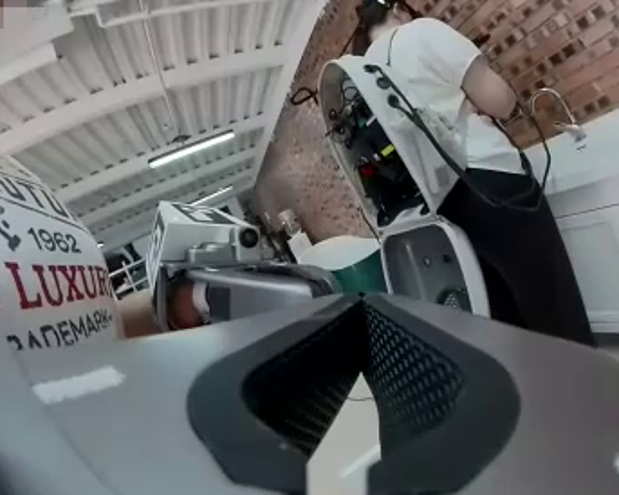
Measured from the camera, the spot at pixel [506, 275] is 66.2 centimeters away.
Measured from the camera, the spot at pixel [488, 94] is 51.0 centimeters away.
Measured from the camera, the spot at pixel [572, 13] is 46.0 centimeters away.
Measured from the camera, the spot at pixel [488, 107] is 53.7 centimeters away.
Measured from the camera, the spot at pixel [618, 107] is 53.0 centimeters away.
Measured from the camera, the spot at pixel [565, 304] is 61.3 centimeters away.
